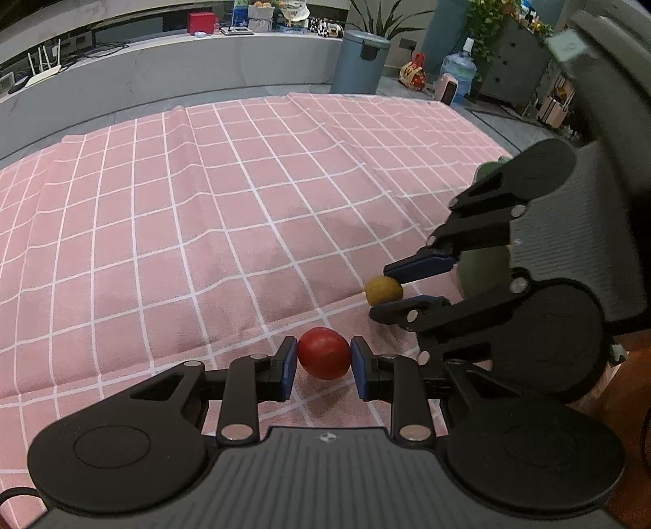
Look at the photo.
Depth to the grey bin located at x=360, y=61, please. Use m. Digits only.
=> 1.23
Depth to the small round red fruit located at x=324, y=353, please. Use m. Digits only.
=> 0.15
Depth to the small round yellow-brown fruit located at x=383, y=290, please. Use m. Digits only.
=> 0.20
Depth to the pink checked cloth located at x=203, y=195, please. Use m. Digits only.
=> 0.25
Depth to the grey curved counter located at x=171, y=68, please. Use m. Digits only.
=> 1.07
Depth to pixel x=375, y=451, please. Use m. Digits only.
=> 0.05
